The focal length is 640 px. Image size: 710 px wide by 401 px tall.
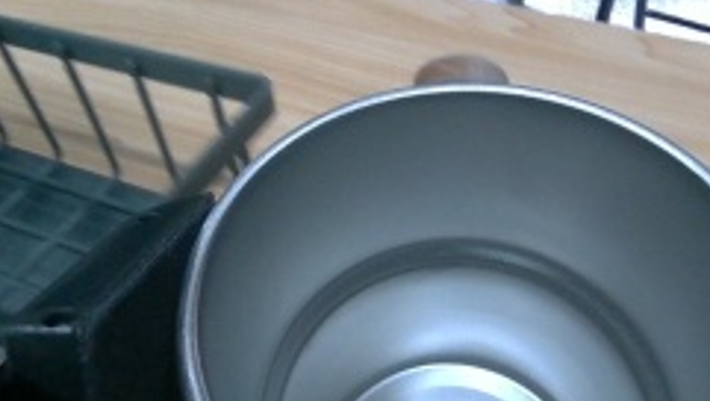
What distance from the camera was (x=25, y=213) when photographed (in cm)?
22.9

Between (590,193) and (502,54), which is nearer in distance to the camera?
(590,193)

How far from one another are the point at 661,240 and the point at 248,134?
0.340 ft

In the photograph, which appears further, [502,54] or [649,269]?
[502,54]

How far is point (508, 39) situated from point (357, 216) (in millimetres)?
284

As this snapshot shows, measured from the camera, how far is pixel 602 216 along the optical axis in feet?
0.328

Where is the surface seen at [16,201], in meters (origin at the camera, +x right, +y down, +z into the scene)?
(-0.117, 0.001, 0.233)

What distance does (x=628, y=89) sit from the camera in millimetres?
321

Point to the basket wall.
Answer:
(83, 92)

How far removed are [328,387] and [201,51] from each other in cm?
29.3

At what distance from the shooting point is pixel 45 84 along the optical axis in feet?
1.185

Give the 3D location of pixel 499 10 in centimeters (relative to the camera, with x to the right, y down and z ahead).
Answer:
(8.8, -11.5, 38.2)

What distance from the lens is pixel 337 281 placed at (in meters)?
0.111

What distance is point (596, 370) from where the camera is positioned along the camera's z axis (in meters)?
0.109

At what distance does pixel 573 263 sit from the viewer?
108 millimetres

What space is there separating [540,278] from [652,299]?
0.070 feet

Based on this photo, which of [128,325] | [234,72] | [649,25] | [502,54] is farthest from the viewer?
[649,25]

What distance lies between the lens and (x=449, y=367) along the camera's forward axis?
12.6 cm
